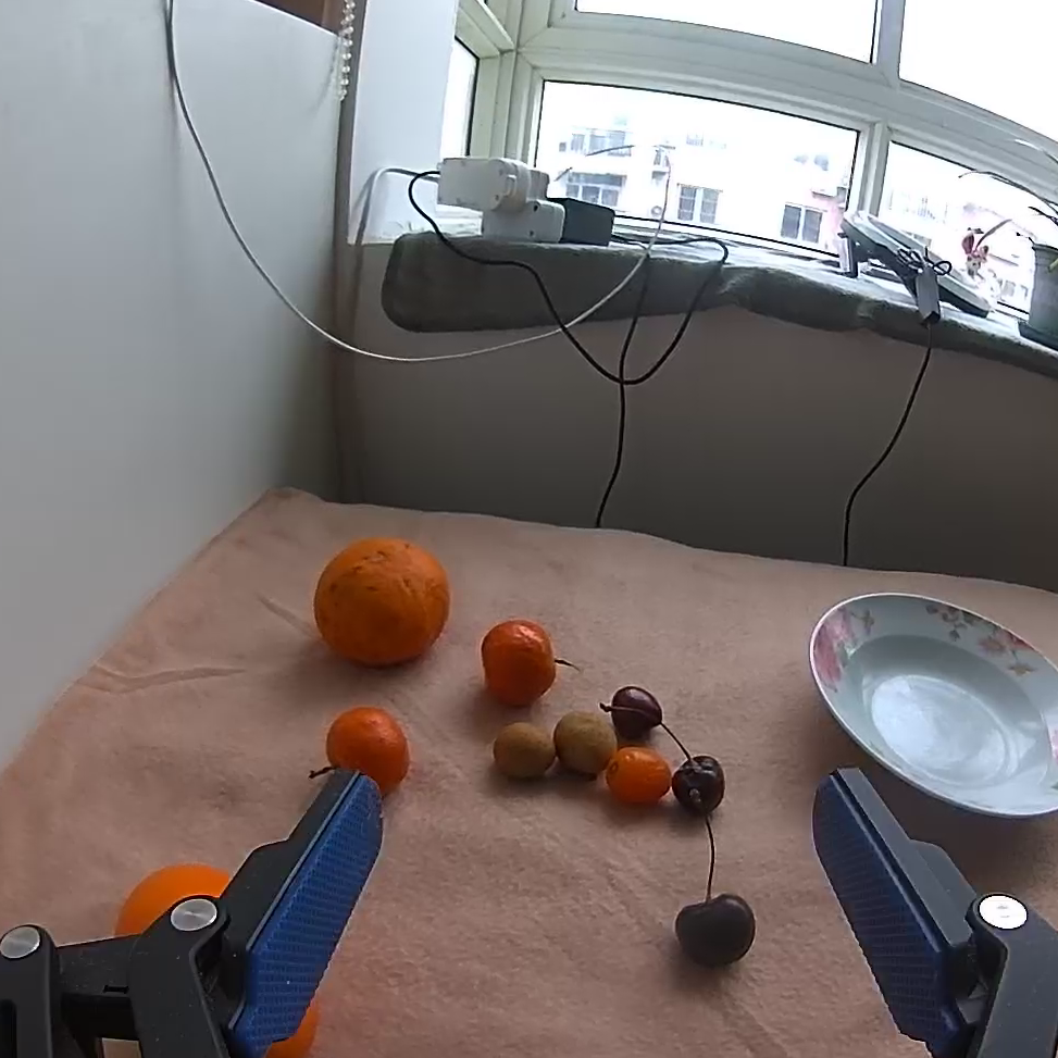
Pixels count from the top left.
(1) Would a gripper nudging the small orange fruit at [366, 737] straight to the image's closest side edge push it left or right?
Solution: left
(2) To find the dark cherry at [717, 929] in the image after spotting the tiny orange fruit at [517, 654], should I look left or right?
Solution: right
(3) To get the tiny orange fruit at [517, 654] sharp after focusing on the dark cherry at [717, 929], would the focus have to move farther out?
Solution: yes
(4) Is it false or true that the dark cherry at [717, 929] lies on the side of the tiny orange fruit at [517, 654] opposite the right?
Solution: false
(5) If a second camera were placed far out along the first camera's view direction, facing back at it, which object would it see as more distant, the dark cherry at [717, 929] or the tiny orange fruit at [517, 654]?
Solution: the dark cherry
